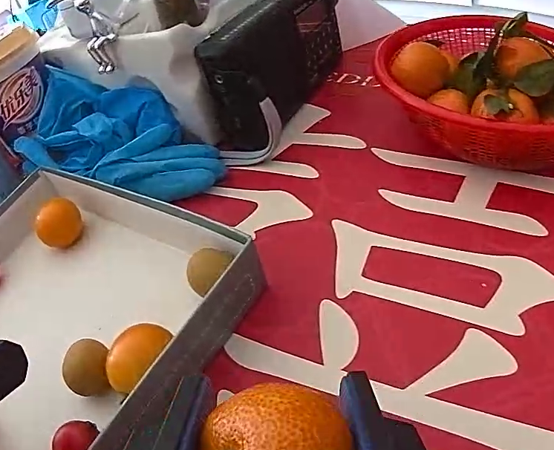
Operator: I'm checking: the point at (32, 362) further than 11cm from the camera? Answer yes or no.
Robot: yes
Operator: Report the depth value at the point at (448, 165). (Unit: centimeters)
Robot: 27.2
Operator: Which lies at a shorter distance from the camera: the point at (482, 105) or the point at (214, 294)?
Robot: point at (214, 294)
